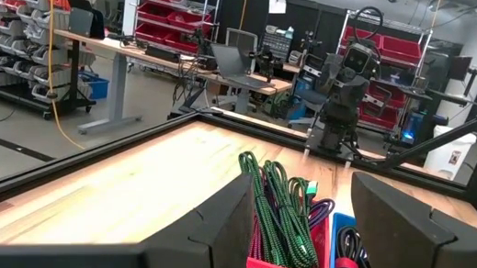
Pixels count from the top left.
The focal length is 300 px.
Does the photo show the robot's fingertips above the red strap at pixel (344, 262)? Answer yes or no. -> Yes.
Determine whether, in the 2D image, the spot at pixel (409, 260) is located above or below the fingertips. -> Below.
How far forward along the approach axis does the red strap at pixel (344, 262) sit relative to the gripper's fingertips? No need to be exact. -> Approximately 0.15 meters.
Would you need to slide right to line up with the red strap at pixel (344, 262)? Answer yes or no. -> Yes.
